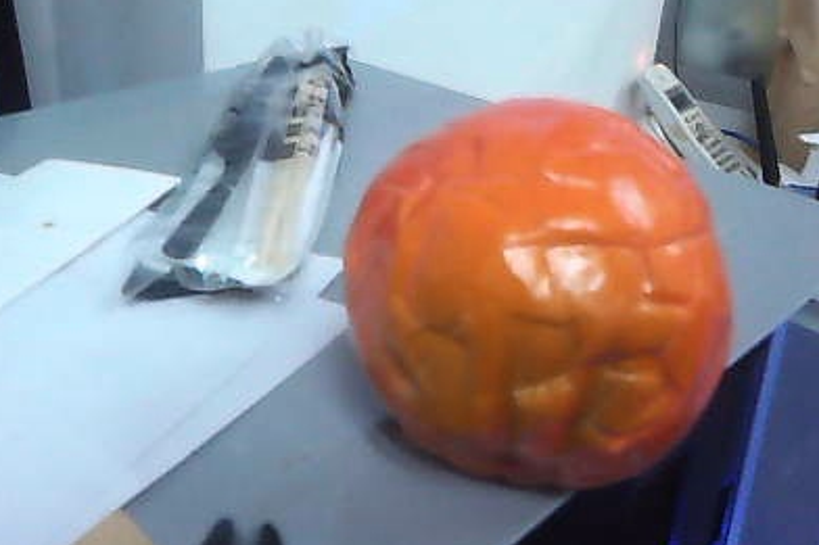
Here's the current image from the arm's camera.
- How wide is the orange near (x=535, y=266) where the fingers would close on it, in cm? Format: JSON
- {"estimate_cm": 6.9}
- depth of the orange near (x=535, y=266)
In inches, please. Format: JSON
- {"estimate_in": 6.3}
